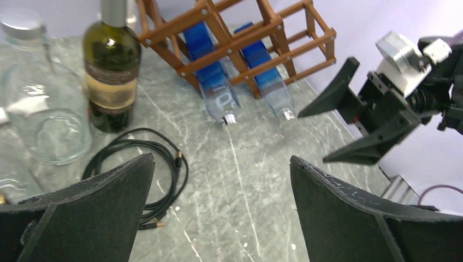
If motion from the bottle at pixel 111,45's position to the silver cap at pixel 229,119's position continued one more equal step, would it end up to the left or right of the silver cap at pixel 229,119? Answer in JSON. Answer: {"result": "right"}
Suppose the arm on whichever side of the frame is closer handles the bottle at pixel 111,45. Is that the right-side arm? Answer in JSON. Answer: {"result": "no"}
Does the bottle at pixel 111,45 fail to be farther from the camera than the silver cap at pixel 229,119? Answer in JSON. Answer: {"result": "yes"}
